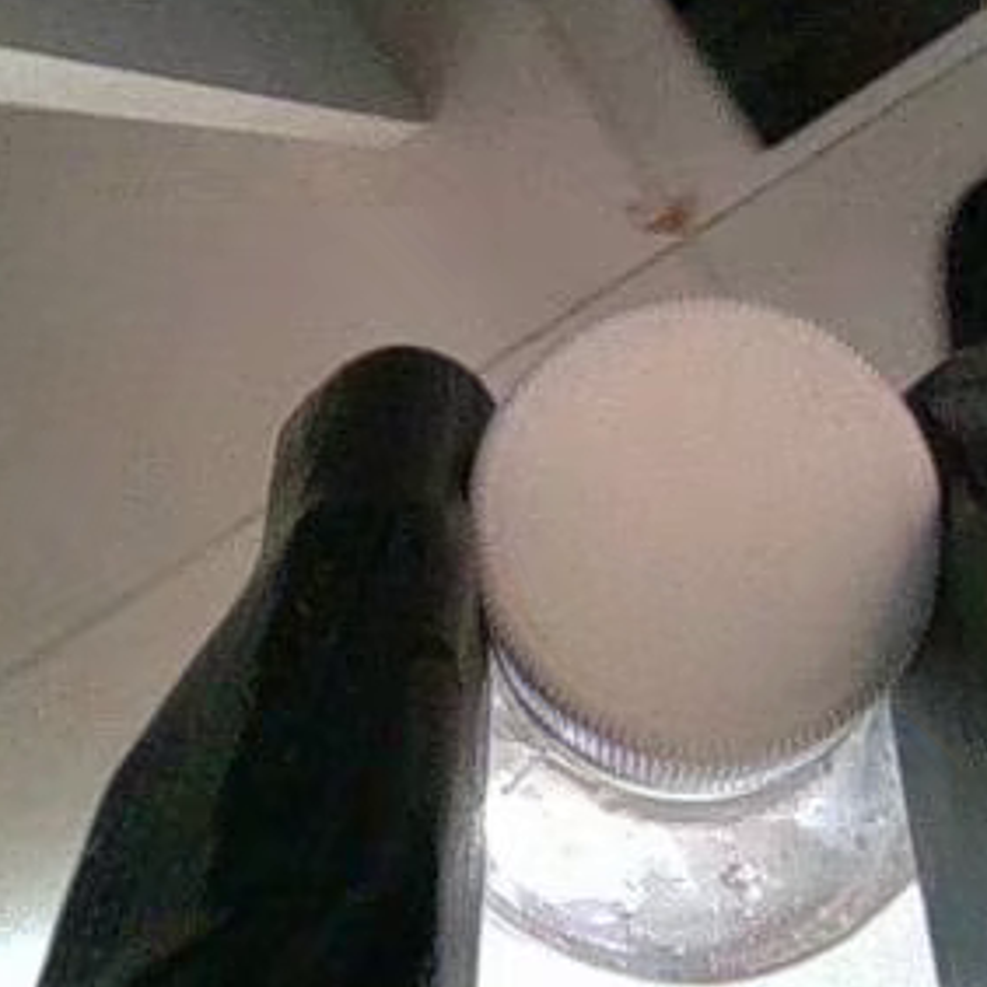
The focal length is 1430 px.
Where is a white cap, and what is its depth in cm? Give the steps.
Location: (705, 488)
Endpoints: (667, 304), (755, 772)
Span in the image = sqrt((755 - 667)^2 + (772 - 304)^2) = 476 px
Real span ≈ 2.8 cm
Depth = focal length * real span / span in the image = 1430 * 2.8 / 476 = 8.4 cm
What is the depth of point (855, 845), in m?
0.10
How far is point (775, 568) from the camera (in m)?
0.08
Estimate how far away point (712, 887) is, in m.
0.10
